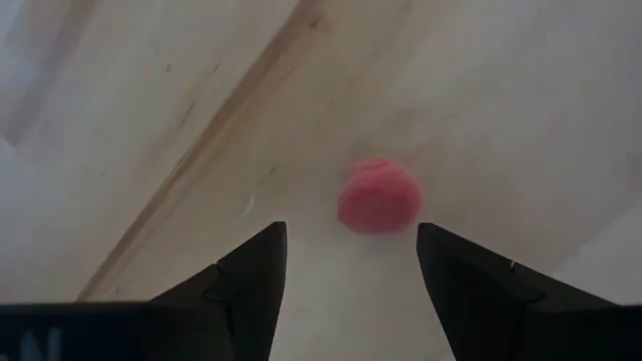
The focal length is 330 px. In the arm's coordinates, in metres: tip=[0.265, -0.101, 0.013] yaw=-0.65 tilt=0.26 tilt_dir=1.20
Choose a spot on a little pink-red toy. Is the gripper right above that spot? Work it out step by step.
Little pink-red toy: at (382, 199)
Spot straight below the gripper: (352, 232)
Offset right in the image: about 0.011 m
Offset up in the image: about 0.012 m
Image right, in the arm's axes = (cos(yaw), sin(yaw)) = (cos(-0.65), sin(-0.65)) = (0.796, -0.605)
Image up, in the arm's axes = (-sin(yaw), cos(yaw)) = (0.605, 0.796)
Move = offset right * image right + offset up * image up = 0.011 * (0.796, -0.605) + 0.012 * (0.605, 0.796) = (0.016, 0.003) m
Target = tip + move = (0.265, -0.101) + (0.016, 0.003) = (0.281, -0.098) m
Length of the move = sqrt(0.016^2 + 0.003^2) = 0.016 m
Lined up (within 0.02 m)? 0.016 < 0.02, so yes
